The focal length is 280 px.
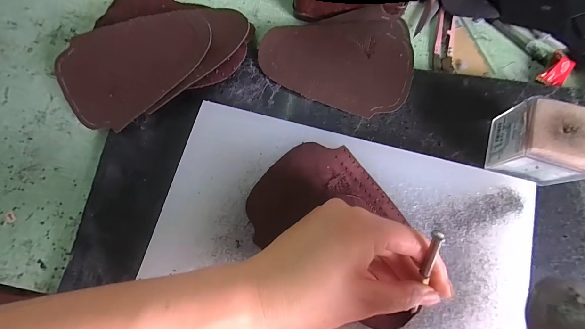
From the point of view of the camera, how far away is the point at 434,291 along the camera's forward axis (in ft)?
0.612

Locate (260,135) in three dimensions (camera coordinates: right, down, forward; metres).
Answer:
(-0.028, -0.026, 0.252)

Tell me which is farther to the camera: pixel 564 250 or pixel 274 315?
pixel 564 250

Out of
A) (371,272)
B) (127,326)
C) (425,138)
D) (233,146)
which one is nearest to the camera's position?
(127,326)

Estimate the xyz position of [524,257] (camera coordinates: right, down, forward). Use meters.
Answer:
(0.184, 0.073, 0.224)

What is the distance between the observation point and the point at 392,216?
23.1cm

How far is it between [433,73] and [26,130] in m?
0.443

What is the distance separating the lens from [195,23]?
0.960 ft

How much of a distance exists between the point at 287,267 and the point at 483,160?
0.744ft

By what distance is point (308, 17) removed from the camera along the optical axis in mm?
329

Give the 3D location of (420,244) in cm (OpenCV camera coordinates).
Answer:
(8.1, 5.0, 17.8)

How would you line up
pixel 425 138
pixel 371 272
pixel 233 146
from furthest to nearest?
pixel 425 138, pixel 233 146, pixel 371 272

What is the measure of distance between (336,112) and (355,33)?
0.094 metres

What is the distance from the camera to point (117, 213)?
265 mm

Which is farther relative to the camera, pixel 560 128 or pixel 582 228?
pixel 582 228

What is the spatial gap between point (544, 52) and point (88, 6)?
54.1 centimetres

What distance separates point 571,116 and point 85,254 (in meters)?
0.430

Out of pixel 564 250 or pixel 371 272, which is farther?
pixel 564 250

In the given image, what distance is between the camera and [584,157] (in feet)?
0.700

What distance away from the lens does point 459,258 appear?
0.739 ft

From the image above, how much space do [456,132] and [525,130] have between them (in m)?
0.059

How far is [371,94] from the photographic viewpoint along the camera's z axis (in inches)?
11.24

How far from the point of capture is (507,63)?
1.053 ft
